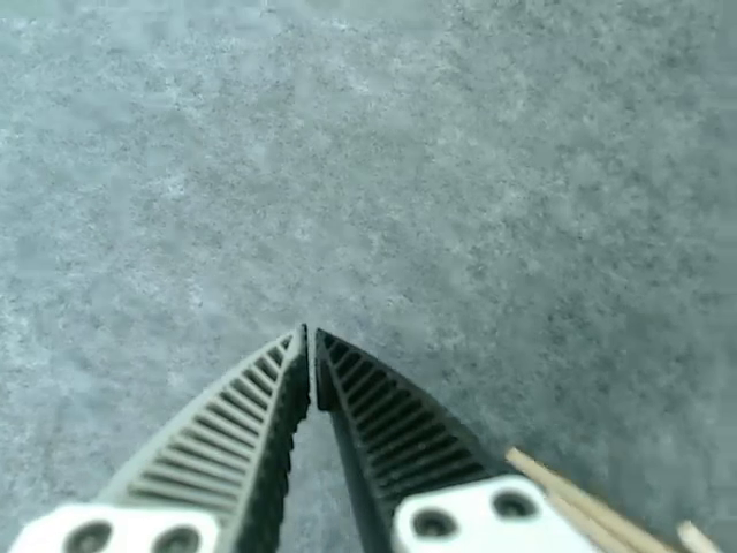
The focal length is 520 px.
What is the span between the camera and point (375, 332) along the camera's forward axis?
151 mm

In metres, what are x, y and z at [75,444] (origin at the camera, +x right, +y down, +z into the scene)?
(-0.077, 0.046, 0.143)

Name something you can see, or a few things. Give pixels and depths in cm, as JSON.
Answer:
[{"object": "carpet", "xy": [369, 173], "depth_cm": 15.7}]

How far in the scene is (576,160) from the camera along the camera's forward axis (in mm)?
163

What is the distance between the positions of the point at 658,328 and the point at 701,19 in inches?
4.12

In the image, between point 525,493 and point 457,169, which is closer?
point 525,493

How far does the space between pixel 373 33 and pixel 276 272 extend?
0.08 metres

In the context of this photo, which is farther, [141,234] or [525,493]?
[141,234]

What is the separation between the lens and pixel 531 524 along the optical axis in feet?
0.23

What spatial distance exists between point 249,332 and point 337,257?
1.31 inches

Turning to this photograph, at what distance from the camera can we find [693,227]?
0.16m

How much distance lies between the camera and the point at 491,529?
0.07 metres

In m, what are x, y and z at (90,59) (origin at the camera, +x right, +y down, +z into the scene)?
(-0.079, -0.063, 0.155)

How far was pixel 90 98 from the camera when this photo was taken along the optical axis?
154 millimetres

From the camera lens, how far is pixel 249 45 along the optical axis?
0.522ft

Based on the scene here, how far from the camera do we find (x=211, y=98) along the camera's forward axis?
15.7 centimetres

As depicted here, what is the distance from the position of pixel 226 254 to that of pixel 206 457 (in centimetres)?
7.4
